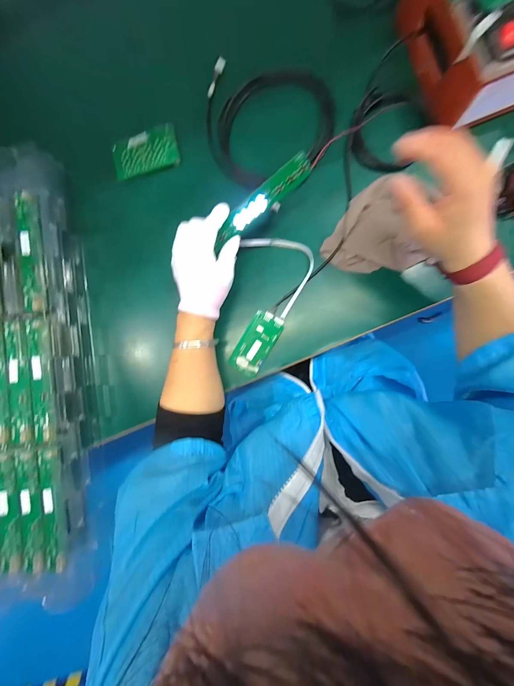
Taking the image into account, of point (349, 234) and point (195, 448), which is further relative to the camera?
point (349, 234)

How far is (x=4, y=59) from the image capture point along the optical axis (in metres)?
0.50

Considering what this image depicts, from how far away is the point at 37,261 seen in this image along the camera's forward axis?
38.2cm

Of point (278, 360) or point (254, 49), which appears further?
point (254, 49)

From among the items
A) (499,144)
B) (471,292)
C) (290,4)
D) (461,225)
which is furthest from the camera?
(290,4)

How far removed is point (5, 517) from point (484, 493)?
584mm

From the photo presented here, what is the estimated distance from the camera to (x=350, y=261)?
387mm

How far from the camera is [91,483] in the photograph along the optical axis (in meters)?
0.40

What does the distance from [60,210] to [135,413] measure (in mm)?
349

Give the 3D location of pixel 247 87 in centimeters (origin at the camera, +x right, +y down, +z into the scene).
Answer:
(-1.4, -39.1, 39.8)

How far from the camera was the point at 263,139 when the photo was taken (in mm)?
406

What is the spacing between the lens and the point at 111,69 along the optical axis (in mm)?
558

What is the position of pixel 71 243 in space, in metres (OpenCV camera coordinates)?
(-0.298, -0.160, 0.417)

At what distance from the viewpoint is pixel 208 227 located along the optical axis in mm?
323

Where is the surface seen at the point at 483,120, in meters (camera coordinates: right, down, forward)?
(0.327, -0.321, 0.374)

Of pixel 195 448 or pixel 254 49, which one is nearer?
pixel 195 448

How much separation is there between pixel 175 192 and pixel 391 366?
0.48 m

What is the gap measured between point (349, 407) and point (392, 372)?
0.660ft

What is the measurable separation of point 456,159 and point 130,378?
0.51 meters

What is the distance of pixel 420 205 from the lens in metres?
0.26

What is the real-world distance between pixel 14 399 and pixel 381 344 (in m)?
0.64

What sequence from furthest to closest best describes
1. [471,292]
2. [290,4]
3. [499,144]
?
1. [290,4]
2. [499,144]
3. [471,292]

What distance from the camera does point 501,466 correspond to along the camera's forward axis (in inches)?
6.93
